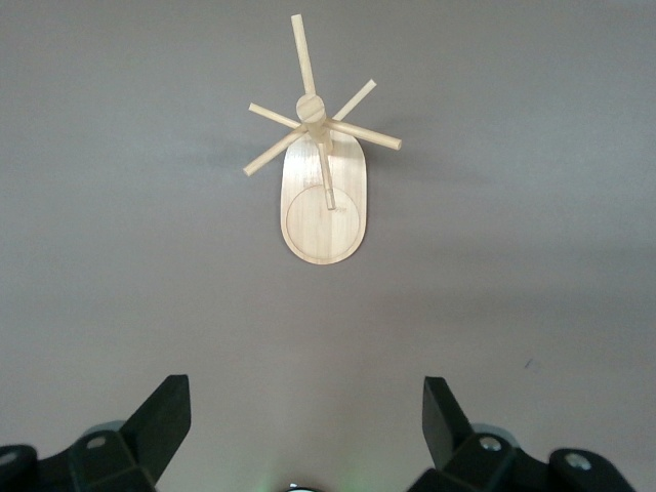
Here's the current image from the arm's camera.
From this vantage point, how far off is the spot at pixel (87, 157)? A rough figure will do.
Around 64 cm.
Estimate the distance between the camera and the spot at pixel (240, 37). A rough figure will do.
Around 60 cm.
How far does the camera sit from the spot at pixel (459, 243)? A rough figure will do.
Around 64 cm.
What distance separates the spot at pixel (30, 92) from the camera? A rough figure will do.
Around 62 cm.
How far apart, point to point, are the spot at pixel (453, 347) and the spot at pixel (197, 124)? A rough figure will do.
Around 55 cm.
What's the z-distance of the spot at pixel (453, 347) from the camera? A rough figure will do.
Around 67 cm.
depth of the spot at pixel (197, 124)
A rough figure will do.
Around 62 cm.
From this vantage point, how far off is the spot at pixel (500, 333)? A rough figure will do.
Around 66 cm.
